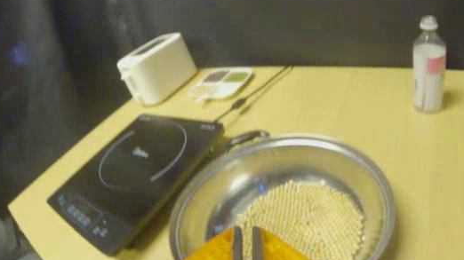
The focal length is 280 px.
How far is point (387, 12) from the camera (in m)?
0.550
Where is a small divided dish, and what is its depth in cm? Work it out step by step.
Pixel: (220, 82)
Edge pixels: (191, 88), (252, 78)
Span in pixels = sqrt((252 - 191)^2 + (88 - 78)^2) = 62 px
Actual span ≈ 17.7 cm
Distance = focal length * actual span / span in pixels = 280 * 17.7 / 62 = 79.9 cm
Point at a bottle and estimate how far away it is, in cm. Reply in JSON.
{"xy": [429, 65], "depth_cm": 41.9}
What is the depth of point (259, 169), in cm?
41.0
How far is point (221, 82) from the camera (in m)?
0.787
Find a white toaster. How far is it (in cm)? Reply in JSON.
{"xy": [156, 66], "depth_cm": 76.3}
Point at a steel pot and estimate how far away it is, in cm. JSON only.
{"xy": [220, 198], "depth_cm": 39.0}
